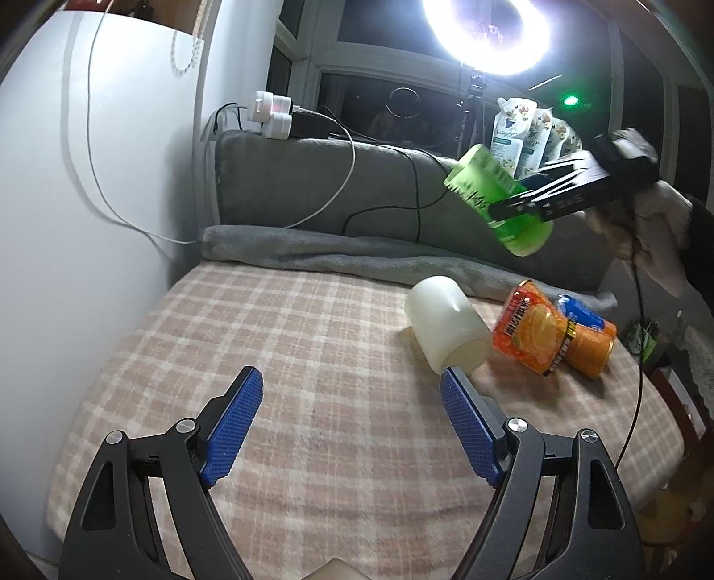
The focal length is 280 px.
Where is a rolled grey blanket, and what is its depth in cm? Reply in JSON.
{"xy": [312, 252], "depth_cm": 40.7}
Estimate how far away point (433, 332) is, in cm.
25.5
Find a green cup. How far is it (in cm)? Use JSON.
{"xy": [476, 178], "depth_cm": 23.3}
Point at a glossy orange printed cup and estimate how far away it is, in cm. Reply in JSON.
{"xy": [531, 332], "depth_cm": 25.8}
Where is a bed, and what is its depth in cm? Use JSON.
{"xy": [290, 357], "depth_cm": 26.5}
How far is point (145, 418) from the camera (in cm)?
16.8
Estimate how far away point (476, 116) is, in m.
0.394
